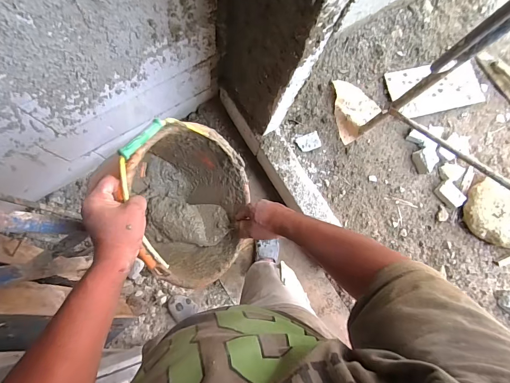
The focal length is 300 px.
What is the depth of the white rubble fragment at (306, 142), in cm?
143.3
